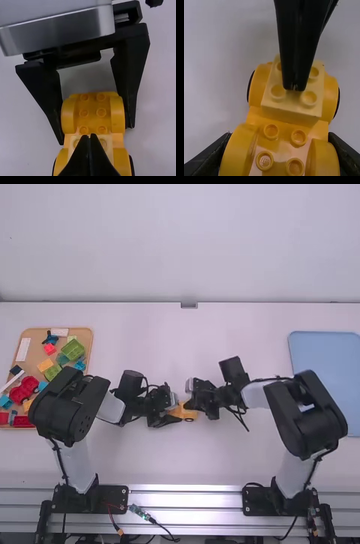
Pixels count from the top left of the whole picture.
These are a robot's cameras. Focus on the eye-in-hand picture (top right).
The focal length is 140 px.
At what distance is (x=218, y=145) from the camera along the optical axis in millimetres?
69

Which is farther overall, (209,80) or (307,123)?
(209,80)

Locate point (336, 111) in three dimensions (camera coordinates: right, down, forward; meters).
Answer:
(0.040, 0.014, 0.088)

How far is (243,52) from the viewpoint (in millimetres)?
146

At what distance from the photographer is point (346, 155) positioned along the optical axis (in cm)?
6.2

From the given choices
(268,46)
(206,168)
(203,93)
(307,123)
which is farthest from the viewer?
(268,46)

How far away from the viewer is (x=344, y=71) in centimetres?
13.6

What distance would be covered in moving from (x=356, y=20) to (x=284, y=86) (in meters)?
0.18

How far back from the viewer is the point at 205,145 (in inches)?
3.88

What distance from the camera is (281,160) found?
2.83 inches

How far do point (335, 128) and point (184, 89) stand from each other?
0.13 metres

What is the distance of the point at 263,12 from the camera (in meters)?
0.18

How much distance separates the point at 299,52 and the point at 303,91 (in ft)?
0.08

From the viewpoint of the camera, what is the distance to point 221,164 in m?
0.06

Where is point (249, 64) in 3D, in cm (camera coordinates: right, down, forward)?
(-2.1, -2.2, 13.8)

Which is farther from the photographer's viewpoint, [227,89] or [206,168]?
[227,89]
